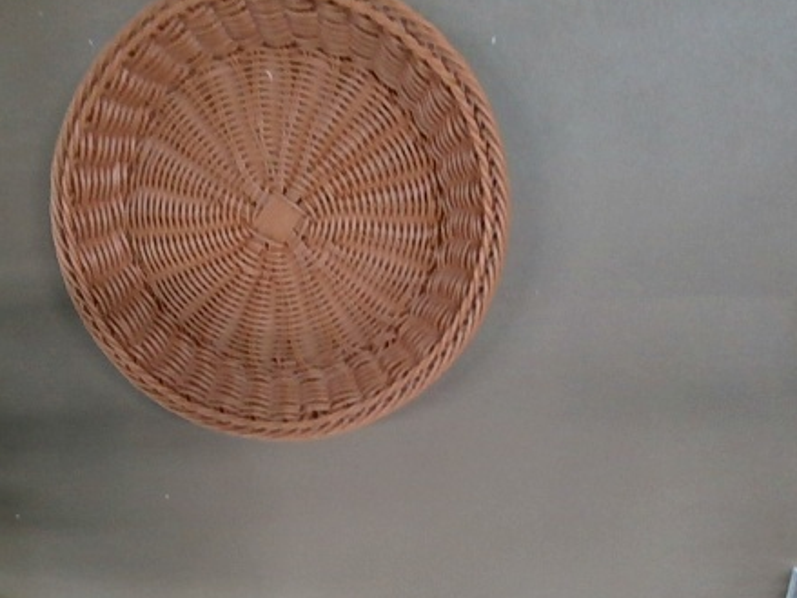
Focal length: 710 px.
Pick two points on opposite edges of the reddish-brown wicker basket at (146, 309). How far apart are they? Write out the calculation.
Actual size ≈ 29.3 cm
Edge pixels: (51, 202), (509, 202)
Size in pixels = 509 - 51 = 458 px
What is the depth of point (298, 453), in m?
0.557
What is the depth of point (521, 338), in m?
0.510
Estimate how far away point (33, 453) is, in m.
0.580
